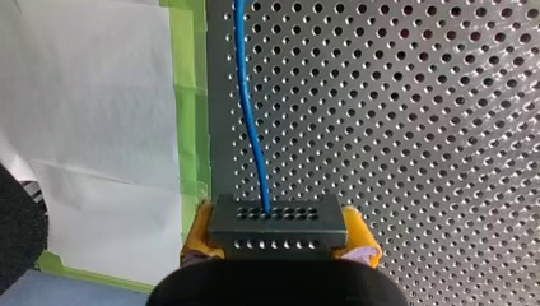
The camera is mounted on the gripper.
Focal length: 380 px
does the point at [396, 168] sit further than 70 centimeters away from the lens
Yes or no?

no

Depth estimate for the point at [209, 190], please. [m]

~0.498 meters

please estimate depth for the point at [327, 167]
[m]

~0.440 meters

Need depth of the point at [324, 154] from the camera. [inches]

~17.0 inches

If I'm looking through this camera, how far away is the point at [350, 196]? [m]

~0.451 meters

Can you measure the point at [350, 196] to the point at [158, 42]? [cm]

~27.7 centimeters

